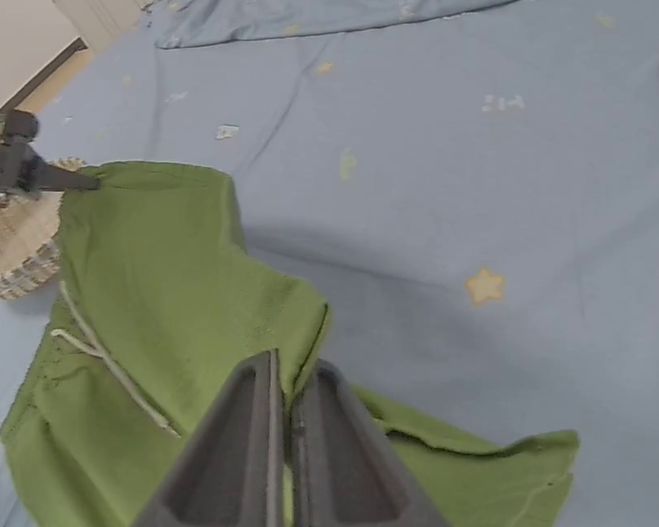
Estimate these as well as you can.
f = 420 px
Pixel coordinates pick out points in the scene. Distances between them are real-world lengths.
Can you estimate how far the spot at (629, 183) is from the spot at (250, 39)? Answer: 28.9 inches.
The spot at (629, 183) — depth? Answer: 14.1 inches.
Please tell me the depth of the spot at (25, 156) as seen from the camera. Answer: 14.7 inches.
Guess how far the spot at (506, 397) is from the lens. Answer: 12.4 inches.
Give me the range from the camera to the spot at (318, 216). Answer: 18.5 inches.
